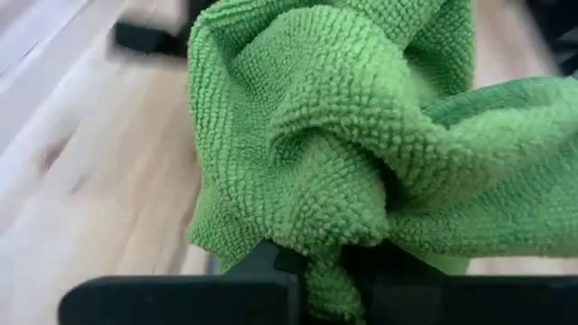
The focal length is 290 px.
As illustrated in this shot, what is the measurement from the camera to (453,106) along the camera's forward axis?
8.8cm

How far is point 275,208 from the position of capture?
0.080 meters

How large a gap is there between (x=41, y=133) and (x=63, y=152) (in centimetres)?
3.2

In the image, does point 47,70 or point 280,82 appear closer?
point 280,82

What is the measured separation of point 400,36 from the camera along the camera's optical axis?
8.4 centimetres

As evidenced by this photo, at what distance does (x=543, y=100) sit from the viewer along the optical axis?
8.2 centimetres

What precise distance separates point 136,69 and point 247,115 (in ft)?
0.910

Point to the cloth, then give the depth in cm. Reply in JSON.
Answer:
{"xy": [330, 258], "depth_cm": 7.0}

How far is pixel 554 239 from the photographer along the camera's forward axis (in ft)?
0.255

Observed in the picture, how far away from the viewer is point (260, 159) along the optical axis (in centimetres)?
8.6

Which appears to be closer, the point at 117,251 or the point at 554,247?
the point at 554,247

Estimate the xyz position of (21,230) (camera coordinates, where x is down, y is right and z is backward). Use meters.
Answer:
(0.047, -0.194, -0.208)

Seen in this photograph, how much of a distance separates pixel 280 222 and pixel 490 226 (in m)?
0.058

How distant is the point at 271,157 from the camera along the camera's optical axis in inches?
3.34

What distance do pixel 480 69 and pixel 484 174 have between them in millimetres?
350

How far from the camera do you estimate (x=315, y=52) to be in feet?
0.246

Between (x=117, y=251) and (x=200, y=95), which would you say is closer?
(x=200, y=95)

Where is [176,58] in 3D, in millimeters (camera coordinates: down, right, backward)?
(-81, -86, -219)
